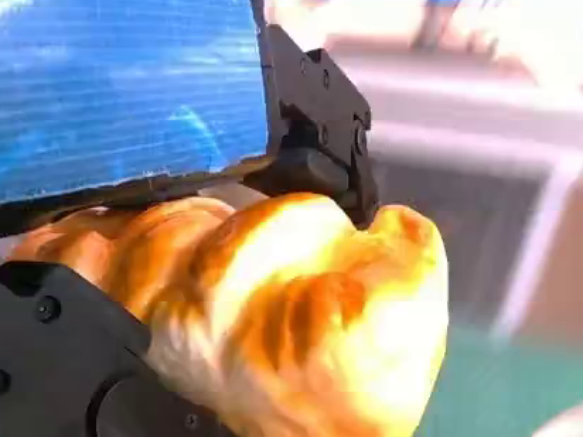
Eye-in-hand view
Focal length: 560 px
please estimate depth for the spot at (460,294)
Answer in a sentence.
The spot at (460,294) sits about 1.38 metres away.
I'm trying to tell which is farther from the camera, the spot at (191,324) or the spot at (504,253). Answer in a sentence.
I think the spot at (504,253).
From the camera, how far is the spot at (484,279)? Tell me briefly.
Roughly 1.34 metres.
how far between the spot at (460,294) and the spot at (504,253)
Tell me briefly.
0.16 metres or so.
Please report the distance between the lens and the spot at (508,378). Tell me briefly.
Close to 0.34 metres.
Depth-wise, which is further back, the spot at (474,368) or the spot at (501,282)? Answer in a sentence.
That's the spot at (501,282).
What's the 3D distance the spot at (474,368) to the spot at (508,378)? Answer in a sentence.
They're about 0.02 metres apart.
